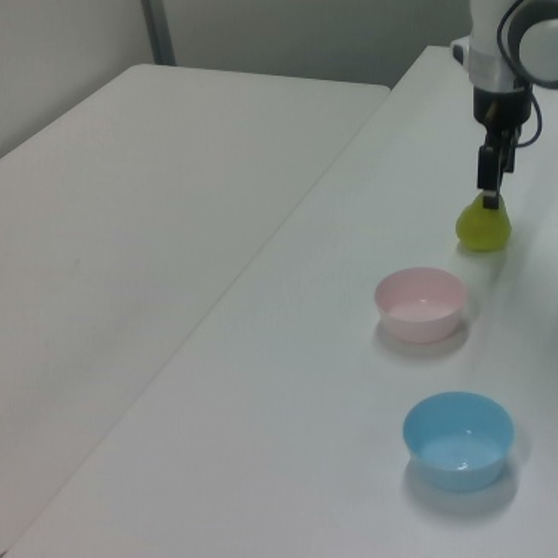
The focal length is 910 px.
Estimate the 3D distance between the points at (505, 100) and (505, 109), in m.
0.012
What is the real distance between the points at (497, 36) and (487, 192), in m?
0.211
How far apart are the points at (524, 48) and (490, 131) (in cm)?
19.7
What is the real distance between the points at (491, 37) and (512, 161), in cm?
23.4
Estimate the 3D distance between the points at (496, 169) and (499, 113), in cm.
7.0
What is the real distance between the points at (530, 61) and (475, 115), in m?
0.198
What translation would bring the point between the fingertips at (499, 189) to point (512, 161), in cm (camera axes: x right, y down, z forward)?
2.1, -4.1, 1.6
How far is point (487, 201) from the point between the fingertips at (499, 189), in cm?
5.9
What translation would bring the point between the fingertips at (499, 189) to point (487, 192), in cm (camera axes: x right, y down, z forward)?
-2.4, 1.1, -5.9
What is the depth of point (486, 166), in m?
1.149
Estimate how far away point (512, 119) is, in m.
1.138
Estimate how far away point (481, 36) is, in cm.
107.8
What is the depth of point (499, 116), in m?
1.135
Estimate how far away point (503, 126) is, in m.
1.143
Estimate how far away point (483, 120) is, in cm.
115.2
